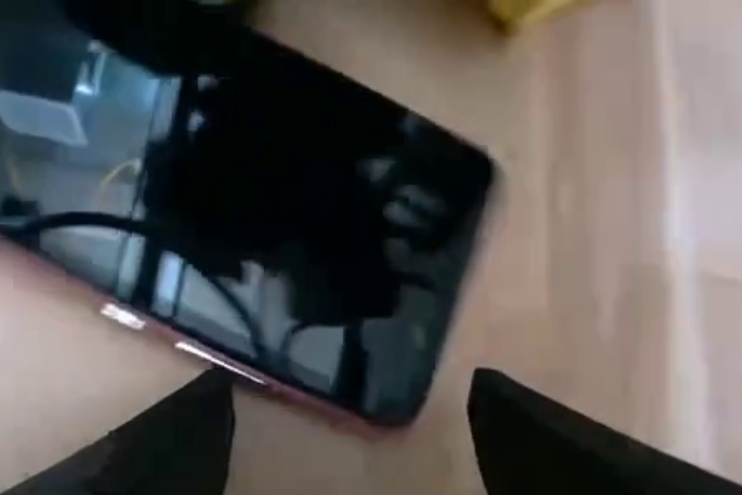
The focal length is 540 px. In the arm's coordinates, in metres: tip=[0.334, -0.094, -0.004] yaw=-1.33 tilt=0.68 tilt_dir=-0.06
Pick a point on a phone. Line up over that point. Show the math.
Phone: at (254, 233)
Where the gripper would land: (357, 395)
Offset right in the picture ≈ -0.023 m
Offset up in the picture ≈ 0.030 m
Picture right, in the arm's axes = (cos(yaw), sin(yaw)) = (cos(-1.33), sin(-1.33)) = (0.238, -0.971)
Picture up, in the arm's axes = (-sin(yaw), cos(yaw)) = (0.971, 0.238)
Move = offset right · picture right + offset up · picture up = -0.023 · (0.238, -0.971) + 0.030 · (0.971, 0.238) = (0.024, 0.029) m
Goal = tip + move = (0.334, -0.094) + (0.024, 0.029) = (0.358, -0.065) m
Length of the move = √(0.024² + 0.029²) = 0.038 m
Already lined up (within 0.02 m)? 0.038 ≥ 0.02, so no
